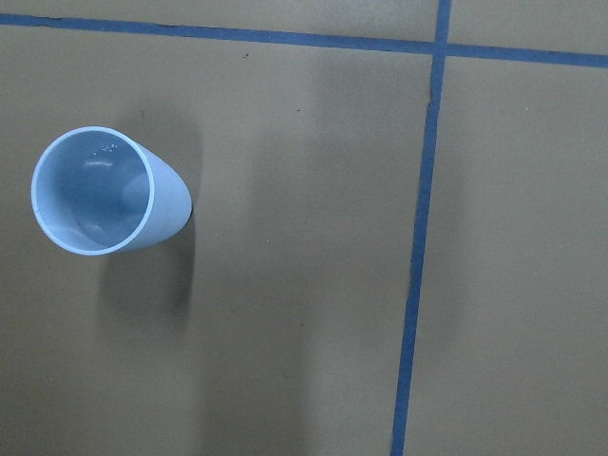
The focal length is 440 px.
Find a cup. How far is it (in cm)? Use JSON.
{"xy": [106, 197], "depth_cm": 33.3}
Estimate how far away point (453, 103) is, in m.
0.353
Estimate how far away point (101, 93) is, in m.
0.377
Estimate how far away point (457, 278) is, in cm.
34.8
